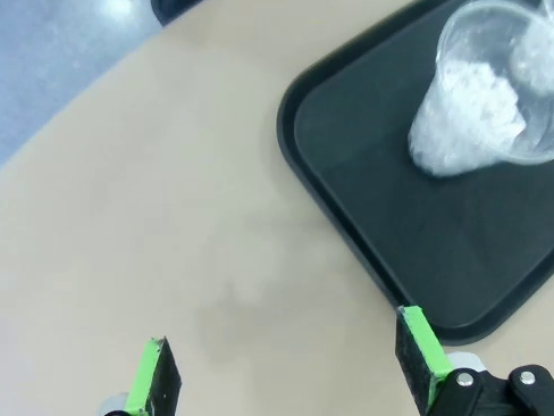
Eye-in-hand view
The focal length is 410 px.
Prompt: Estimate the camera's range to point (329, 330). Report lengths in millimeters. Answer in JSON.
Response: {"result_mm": 323}

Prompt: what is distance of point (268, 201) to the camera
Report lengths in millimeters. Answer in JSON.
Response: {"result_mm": 340}

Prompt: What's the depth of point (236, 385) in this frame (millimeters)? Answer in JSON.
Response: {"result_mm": 323}

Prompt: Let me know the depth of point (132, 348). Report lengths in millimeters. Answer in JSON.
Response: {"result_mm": 335}

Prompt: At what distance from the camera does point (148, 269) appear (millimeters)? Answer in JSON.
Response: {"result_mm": 343}

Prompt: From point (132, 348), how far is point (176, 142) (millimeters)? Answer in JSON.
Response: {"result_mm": 187}

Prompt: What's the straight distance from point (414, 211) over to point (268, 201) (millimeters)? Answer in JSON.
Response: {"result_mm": 122}

